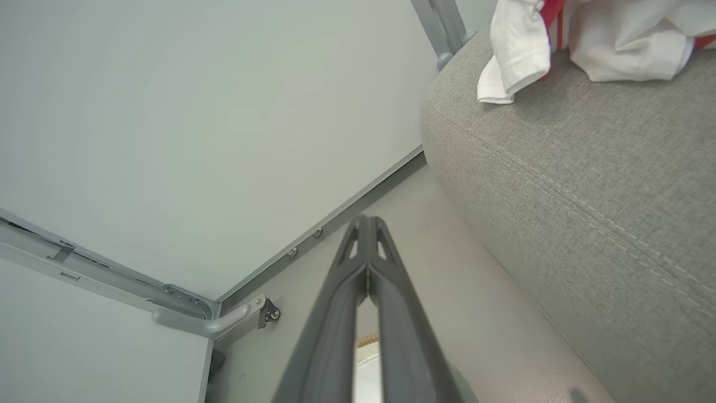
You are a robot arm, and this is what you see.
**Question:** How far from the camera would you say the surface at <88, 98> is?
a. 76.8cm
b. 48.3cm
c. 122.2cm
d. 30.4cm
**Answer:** b

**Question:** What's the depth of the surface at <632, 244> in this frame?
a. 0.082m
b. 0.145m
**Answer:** b

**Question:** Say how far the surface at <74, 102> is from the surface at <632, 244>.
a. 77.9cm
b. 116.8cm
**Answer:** a

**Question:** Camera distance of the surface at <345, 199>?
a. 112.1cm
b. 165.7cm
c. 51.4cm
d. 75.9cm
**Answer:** d

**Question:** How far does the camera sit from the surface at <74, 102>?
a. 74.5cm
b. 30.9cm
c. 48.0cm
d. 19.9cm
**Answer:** c

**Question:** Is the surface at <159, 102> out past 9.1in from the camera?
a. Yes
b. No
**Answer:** a

